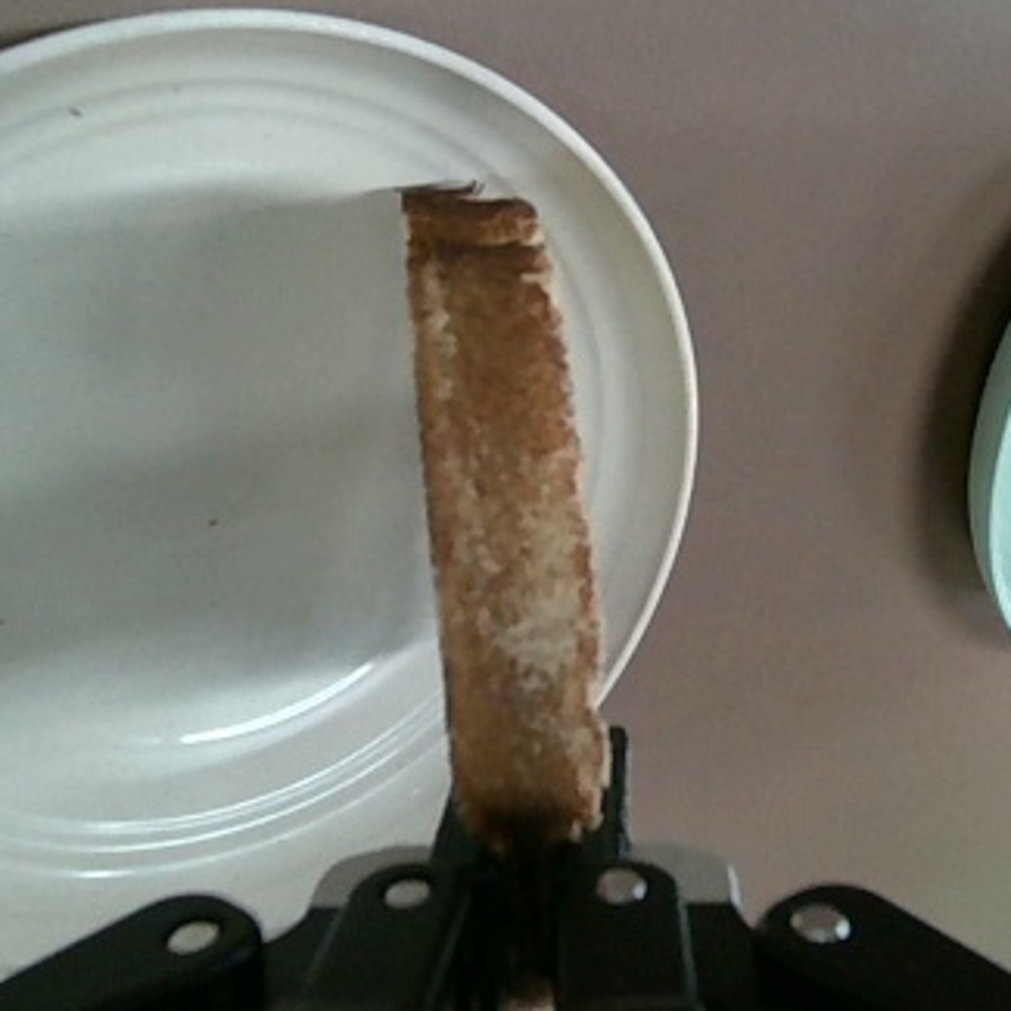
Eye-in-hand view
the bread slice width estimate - 1.5 cm.
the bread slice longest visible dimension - 6.9 cm.
